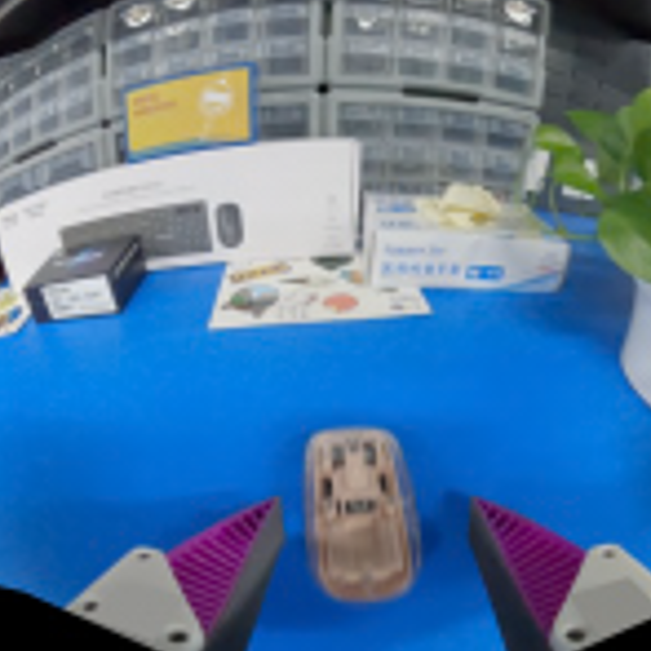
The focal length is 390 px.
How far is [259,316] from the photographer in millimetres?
366

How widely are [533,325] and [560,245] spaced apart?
104 millimetres

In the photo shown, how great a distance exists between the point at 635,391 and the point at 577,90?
1.916 feet

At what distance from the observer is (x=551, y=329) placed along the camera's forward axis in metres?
0.339

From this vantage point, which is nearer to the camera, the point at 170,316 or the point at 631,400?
the point at 631,400

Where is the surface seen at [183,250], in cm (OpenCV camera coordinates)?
(-17.4, -9.3, 44.7)

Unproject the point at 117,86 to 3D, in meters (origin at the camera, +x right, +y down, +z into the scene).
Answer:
(-0.279, -0.312, 0.368)

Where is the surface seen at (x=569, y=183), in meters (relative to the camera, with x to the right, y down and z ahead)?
(0.167, -0.105, 0.221)

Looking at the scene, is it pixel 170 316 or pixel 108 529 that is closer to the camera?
pixel 108 529

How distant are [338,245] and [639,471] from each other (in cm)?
38.8

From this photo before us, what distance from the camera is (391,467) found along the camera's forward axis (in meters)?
0.208

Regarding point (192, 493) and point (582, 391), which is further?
point (582, 391)

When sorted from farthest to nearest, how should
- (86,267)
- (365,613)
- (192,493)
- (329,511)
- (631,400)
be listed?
(86,267)
(631,400)
(192,493)
(329,511)
(365,613)

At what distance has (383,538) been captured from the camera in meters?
0.172

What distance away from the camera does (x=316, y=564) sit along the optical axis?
6.66 inches

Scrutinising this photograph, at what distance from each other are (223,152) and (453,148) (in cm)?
28.6

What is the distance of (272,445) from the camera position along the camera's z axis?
9.69 inches

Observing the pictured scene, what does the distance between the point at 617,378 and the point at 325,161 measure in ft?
1.200

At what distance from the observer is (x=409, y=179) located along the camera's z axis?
18.73 inches

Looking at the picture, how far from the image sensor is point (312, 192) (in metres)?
0.414

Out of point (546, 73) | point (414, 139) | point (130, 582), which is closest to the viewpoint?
point (130, 582)

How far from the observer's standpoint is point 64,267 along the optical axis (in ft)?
1.252

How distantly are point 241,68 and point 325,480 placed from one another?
1.265 feet
